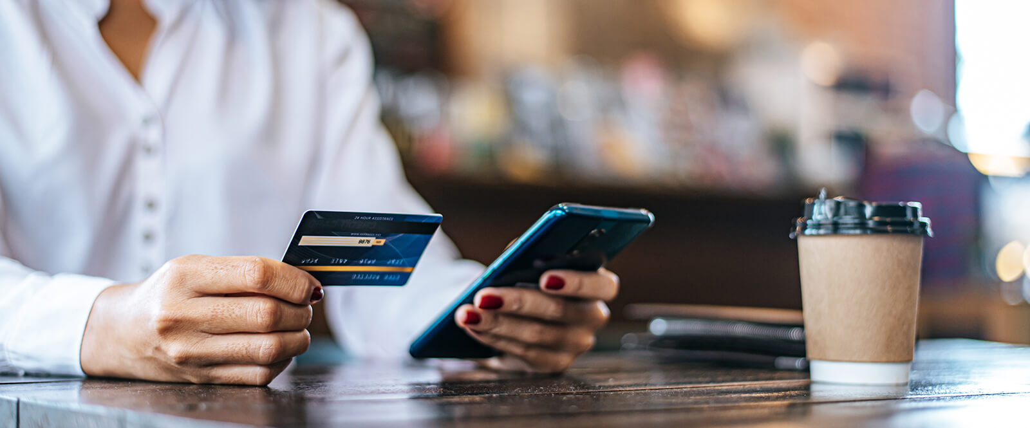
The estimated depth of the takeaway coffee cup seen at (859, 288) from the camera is 657 mm.
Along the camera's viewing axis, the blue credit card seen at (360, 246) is 653 mm out.
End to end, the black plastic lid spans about 76 mm.
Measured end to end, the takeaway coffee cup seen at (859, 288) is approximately 105 mm.
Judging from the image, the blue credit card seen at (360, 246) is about 81 mm long.
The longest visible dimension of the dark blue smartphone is 173 mm.
